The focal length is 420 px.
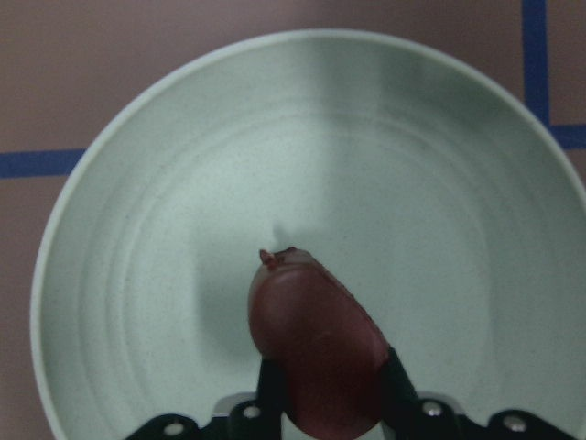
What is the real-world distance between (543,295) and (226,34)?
156 mm

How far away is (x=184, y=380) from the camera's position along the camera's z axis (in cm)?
16.6

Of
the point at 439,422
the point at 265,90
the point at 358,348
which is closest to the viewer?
the point at 439,422

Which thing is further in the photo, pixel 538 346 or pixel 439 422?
pixel 538 346

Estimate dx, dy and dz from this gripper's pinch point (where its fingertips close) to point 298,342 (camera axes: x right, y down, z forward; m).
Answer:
(-0.011, -0.021, -0.030)

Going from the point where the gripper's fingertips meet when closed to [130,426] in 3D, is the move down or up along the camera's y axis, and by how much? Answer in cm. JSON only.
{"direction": "down", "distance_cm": 1.9}

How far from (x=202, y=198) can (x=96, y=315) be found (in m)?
0.057

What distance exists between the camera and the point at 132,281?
160mm

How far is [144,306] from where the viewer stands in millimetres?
162

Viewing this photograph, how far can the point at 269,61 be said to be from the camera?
144 millimetres

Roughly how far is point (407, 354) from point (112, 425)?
0.376 ft

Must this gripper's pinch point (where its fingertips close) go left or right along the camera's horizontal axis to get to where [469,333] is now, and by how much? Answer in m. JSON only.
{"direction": "right", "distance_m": 0.056}

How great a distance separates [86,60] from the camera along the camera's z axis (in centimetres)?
16.3

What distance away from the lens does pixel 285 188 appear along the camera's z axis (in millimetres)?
164

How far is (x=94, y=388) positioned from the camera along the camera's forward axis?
153 mm

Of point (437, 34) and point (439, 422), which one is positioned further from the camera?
point (437, 34)

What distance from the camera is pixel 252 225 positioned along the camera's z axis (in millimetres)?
164

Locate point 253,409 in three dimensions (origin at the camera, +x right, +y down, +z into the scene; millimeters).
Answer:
(-12, 51, 113)

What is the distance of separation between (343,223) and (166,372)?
0.090 meters

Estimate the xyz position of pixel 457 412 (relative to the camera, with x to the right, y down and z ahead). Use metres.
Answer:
(0.043, 0.052, 0.113)

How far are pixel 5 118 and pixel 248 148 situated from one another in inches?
3.73

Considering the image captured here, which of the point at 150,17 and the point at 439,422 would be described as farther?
the point at 150,17

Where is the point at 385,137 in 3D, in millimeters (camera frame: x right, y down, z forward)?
(34, -31, 162)

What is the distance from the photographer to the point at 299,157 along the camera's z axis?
16.3cm

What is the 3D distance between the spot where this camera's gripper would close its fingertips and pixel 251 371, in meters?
0.030

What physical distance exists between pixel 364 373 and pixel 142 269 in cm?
9.0

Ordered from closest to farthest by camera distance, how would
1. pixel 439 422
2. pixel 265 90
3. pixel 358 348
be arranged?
1. pixel 439 422
2. pixel 358 348
3. pixel 265 90
